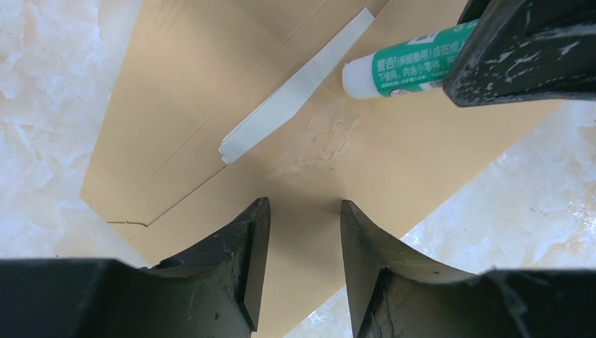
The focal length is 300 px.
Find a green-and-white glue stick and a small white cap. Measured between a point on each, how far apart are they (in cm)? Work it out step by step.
Green-and-white glue stick: pixel (406, 68), depth ≈ 10.9 cm
Small white cap: pixel (358, 86), depth ≈ 12.8 cm
Difference across the image ≈ 1.4 cm
Depth difference = 12.8 - 10.9 = 1.9 cm
Distance = sqrt(difference across the image^2 + depth difference^2) = sqrt(1.4^2 + 1.9^2) = 2.4 cm
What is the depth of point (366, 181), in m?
0.151
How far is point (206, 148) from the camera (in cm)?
15.1
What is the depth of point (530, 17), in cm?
6.7
